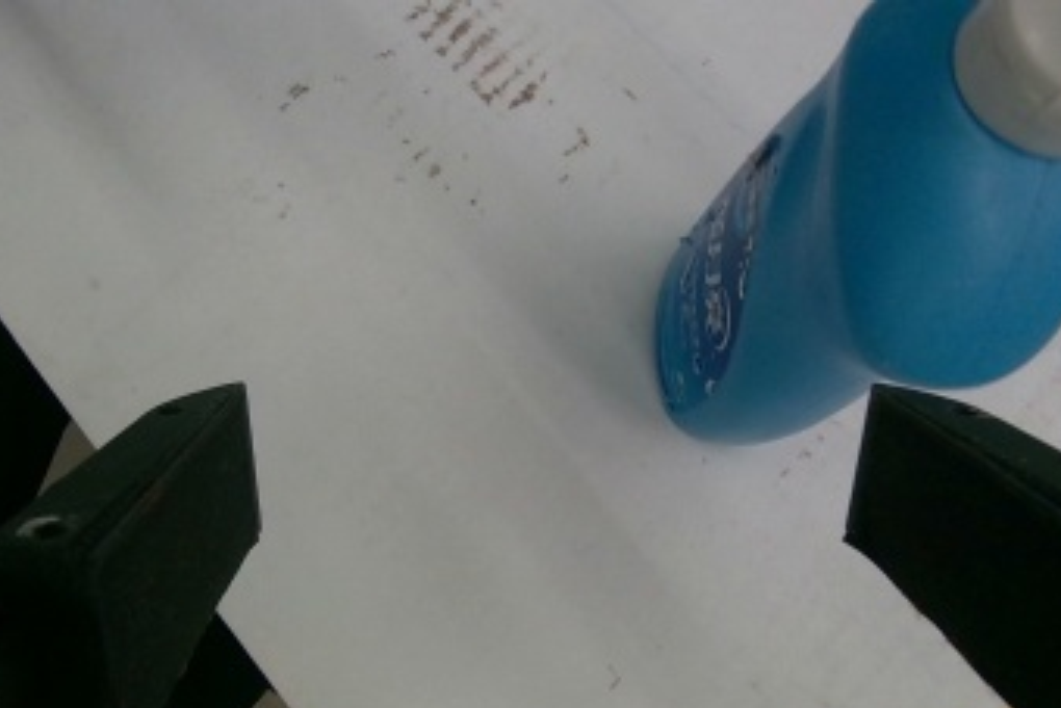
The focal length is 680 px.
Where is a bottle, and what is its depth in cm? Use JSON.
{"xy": [887, 257], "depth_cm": 12.8}
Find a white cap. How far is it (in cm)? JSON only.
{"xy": [1053, 54], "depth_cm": 10.2}
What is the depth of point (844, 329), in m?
0.142
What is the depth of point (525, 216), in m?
0.294
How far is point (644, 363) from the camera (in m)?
0.281
